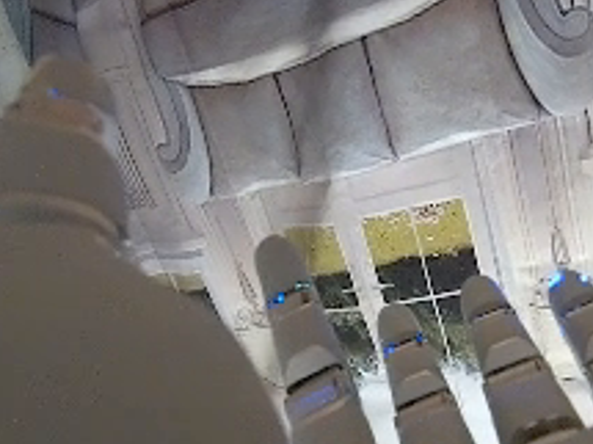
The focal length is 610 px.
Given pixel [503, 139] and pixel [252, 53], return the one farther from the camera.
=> pixel [252, 53]
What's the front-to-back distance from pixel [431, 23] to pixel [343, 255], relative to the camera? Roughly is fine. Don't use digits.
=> sixteen centimetres
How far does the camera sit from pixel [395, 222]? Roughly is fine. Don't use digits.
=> eighty-four centimetres
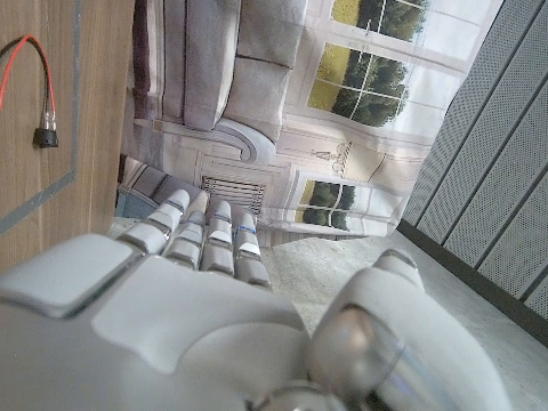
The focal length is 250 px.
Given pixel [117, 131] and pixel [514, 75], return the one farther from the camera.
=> pixel [514, 75]
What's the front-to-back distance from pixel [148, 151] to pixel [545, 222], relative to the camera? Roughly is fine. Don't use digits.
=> forty centimetres
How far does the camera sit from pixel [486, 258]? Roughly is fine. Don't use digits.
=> one hundred twenty-one centimetres
